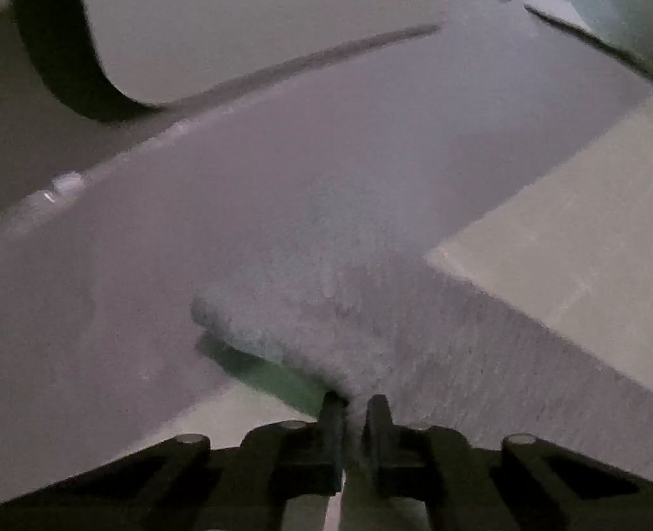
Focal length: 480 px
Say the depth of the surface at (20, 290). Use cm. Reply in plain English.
Somewhere near 19.5 centimetres.
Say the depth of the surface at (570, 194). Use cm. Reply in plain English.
Somewhere near 23.1 centimetres.
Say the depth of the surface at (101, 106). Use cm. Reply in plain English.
Somewhere near 27.8 centimetres.
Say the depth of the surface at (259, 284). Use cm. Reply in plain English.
Somewhere near 18.5 centimetres.
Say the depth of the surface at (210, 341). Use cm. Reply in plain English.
Somewhere near 18.0 centimetres.
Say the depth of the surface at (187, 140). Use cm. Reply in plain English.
Somewhere near 25.2 centimetres.
